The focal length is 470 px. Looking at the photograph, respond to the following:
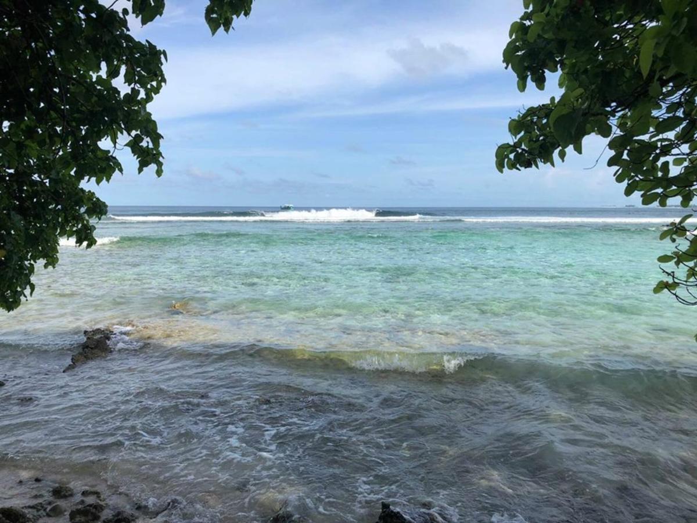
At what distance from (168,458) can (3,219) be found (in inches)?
104

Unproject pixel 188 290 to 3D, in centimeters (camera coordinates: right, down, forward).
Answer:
(-465, 85, 1374)

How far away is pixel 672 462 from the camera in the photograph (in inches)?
180

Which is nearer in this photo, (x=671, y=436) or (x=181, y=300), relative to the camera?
(x=671, y=436)

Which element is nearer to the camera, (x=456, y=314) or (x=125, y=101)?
(x=125, y=101)

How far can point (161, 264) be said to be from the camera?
64.1ft

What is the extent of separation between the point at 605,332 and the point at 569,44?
860cm

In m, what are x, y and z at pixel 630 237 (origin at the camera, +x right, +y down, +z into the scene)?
(19.59, -1.63, 32.84)

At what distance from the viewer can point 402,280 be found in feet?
50.4

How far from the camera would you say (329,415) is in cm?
562

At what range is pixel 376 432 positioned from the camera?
518 cm

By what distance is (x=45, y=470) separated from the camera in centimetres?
434

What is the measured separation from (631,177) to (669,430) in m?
4.23

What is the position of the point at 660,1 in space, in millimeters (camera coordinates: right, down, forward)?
(1045, -872, 1586)

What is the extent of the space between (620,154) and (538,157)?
1.00 meters

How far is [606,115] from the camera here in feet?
6.49

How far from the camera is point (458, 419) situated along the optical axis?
5.49 meters

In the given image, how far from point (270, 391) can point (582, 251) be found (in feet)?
72.6

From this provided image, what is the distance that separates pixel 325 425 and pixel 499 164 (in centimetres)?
358

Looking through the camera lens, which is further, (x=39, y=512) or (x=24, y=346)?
(x=24, y=346)

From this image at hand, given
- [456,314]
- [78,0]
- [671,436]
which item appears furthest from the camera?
[456,314]

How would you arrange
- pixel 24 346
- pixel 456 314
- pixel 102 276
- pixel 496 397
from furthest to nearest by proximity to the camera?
pixel 102 276 → pixel 456 314 → pixel 24 346 → pixel 496 397

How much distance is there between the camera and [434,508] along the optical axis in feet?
12.7
